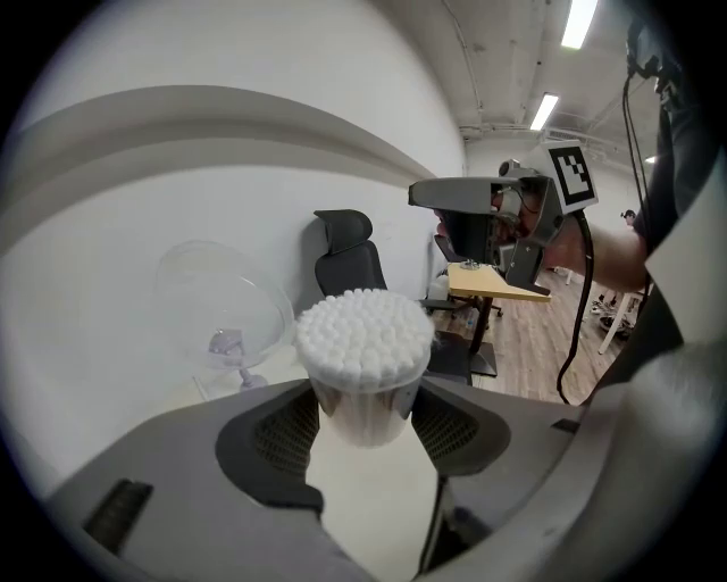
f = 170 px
### what is the distance from camera to the spot at x=400, y=211 minus the distance to the cotton swab container seen at x=364, y=352
In inches, please.
about 45.7 inches

### Quick one: depth of the spot at x=443, y=157? In inches, please.
about 59.5 inches

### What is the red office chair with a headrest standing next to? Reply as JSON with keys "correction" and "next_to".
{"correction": "The office chair is black, not red", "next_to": "a white wall"}

### Any idea how far the spot at x=400, y=211 is from the cotton swab container seen at x=364, y=352? In inches, please.
about 53.0 inches

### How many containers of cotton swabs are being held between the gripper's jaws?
Just one.

### Which of these two is further from the camera: the spot at x=287, y=246, the spot at x=397, y=210?
the spot at x=397, y=210

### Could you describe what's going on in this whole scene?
A gripper in the foreground is holding a tub packed with white-tipped cotton swabs above a pale surface, with a clear round plastic object off to the left. On the right, a person is holding a second grey gripper-like device with a black-and-white square marker on it. Behind them is an indoor room with white walls, an office chair, a wooden-topped table, a wood-look floor and bright ceiling lights.

